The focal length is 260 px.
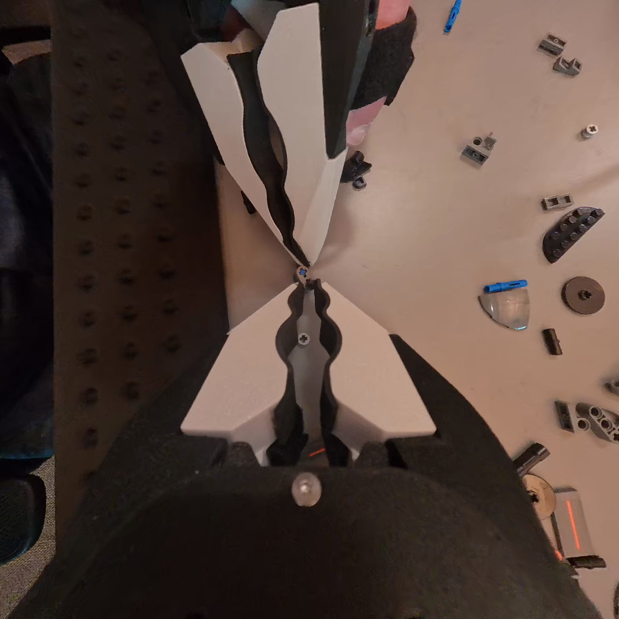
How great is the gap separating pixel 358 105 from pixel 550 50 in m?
0.203

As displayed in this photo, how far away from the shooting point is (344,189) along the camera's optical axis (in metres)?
0.177

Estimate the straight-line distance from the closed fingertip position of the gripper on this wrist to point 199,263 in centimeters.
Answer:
6.7

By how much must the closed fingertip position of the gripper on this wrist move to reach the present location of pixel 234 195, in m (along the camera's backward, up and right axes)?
(-0.026, 0.063, -0.052)

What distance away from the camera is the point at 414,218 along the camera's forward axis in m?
0.174

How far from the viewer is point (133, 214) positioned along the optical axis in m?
0.155

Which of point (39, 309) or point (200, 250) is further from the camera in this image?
point (39, 309)

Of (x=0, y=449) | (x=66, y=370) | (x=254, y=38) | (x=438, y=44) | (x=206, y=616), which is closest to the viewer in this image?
(x=206, y=616)

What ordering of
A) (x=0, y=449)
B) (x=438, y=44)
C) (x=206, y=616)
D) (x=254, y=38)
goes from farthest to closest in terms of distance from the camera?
(x=0, y=449) > (x=438, y=44) > (x=254, y=38) > (x=206, y=616)

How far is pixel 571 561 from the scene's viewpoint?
0.460ft

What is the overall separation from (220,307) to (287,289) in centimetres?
5.7

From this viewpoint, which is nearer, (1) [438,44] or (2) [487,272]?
(2) [487,272]

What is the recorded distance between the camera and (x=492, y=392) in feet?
0.514

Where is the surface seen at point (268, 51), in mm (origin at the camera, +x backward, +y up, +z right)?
(-88, 87, -14)

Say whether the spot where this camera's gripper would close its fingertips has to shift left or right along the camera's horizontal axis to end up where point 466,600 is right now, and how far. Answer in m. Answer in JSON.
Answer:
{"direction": "right", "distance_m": 0.022}

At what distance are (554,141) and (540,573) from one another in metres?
0.247

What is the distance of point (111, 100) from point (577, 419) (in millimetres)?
341

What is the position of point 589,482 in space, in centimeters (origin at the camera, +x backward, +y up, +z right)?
(-14.8, -9.9, 15.9)

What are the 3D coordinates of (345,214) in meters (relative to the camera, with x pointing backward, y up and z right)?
(-0.175, 0.064, 0.024)

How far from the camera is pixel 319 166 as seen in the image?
0.344 feet

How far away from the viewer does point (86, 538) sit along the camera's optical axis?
46 mm

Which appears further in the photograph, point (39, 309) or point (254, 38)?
point (39, 309)

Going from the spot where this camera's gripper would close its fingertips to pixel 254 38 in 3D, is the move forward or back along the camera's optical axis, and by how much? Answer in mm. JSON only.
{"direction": "back", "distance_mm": 44}

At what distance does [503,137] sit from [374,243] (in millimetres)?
119

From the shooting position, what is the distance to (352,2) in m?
0.071

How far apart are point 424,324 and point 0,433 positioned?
1.380ft

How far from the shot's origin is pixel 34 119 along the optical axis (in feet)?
0.855
